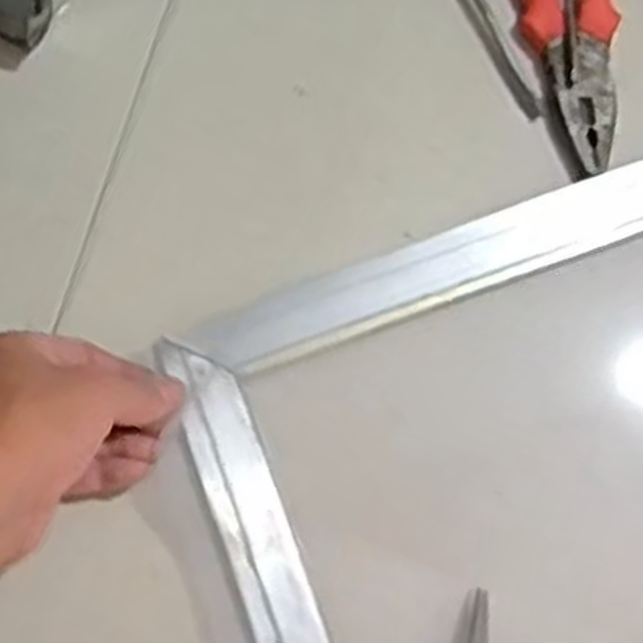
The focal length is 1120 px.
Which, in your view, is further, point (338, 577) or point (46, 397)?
point (338, 577)

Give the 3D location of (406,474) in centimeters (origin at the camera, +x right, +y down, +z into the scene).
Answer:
(3.8, 6.9, 51.2)

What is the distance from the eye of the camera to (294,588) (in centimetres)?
48.4

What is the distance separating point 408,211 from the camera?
538 millimetres

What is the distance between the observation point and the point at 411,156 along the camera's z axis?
0.545 metres

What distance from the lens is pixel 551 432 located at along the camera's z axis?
20.28 inches

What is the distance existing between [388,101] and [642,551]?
0.239 m

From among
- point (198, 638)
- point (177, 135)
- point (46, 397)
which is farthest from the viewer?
point (177, 135)

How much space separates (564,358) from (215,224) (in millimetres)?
172

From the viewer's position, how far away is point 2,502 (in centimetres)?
37.9

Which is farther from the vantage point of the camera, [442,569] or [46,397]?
[442,569]

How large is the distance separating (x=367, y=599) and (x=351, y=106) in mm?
233

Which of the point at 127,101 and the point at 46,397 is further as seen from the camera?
the point at 127,101

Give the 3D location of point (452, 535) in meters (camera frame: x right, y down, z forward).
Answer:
(0.058, 0.094, 0.508)

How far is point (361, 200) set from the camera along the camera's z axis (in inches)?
21.25

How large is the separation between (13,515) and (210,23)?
0.279 m

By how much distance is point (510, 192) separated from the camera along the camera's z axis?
1.758 ft

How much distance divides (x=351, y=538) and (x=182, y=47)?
0.824 ft

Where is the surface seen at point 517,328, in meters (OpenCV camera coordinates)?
(0.089, 0.003, 0.522)

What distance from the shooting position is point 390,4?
0.561m

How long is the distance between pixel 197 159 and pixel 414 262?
4.54 inches

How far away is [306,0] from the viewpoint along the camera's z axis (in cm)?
56.0

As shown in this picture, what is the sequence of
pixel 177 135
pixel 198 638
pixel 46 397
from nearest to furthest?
pixel 46 397, pixel 198 638, pixel 177 135
